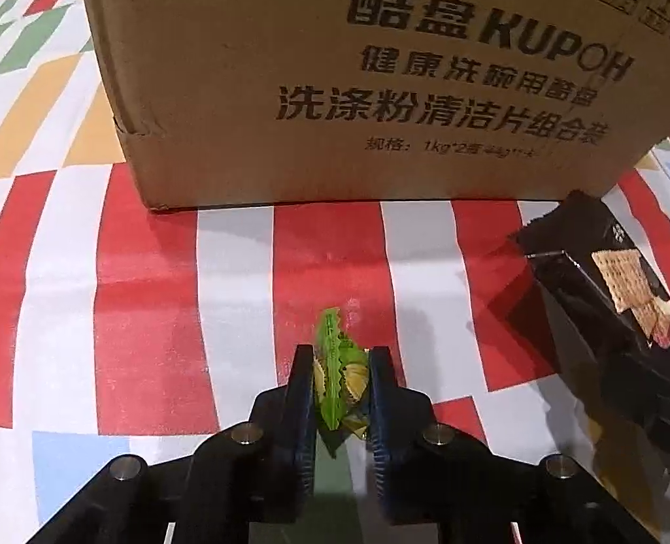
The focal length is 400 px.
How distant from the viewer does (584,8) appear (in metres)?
0.08

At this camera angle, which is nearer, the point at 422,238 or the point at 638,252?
the point at 638,252

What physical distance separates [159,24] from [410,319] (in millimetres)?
124

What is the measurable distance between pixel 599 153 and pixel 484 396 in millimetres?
119

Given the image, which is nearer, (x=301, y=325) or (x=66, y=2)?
(x=301, y=325)

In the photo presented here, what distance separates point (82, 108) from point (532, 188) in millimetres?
236

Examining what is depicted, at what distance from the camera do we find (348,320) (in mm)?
140

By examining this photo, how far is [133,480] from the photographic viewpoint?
64 millimetres

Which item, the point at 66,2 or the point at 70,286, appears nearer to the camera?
the point at 70,286

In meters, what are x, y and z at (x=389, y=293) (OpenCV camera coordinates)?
(0.020, 0.008, 0.148)

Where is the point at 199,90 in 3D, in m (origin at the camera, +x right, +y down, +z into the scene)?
(-0.038, -0.050, 0.100)

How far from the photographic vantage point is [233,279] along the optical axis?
0.464 ft

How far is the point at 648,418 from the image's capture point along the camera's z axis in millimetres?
80

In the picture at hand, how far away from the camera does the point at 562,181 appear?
16.8cm

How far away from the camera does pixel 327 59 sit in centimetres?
9.7

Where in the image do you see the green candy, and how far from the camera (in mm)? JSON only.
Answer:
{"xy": [336, 374], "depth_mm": 112}

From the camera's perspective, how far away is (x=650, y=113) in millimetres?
123

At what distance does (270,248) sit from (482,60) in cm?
9.9
